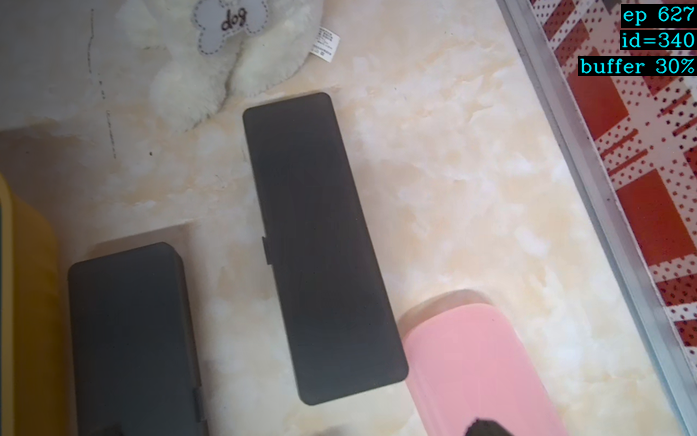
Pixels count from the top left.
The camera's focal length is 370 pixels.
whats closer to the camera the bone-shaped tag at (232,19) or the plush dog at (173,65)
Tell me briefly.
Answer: That's the bone-shaped tag.
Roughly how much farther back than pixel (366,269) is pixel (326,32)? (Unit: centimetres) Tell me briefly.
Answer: I'd say 9.2 cm.
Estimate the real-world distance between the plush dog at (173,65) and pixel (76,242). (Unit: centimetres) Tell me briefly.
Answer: approx 14.0 cm
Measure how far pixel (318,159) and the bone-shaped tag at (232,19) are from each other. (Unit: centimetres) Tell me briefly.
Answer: The distance is about 9.7 cm.
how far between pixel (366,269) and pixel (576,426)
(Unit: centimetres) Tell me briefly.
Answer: Estimated: 16.5 cm.
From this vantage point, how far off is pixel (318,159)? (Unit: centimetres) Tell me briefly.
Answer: Pixel (318,159) sits about 26.3 cm away.
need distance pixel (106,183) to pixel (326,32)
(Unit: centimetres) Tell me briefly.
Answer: Just about 21.8 cm.
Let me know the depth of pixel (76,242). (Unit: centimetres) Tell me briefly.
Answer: About 24.0 cm.
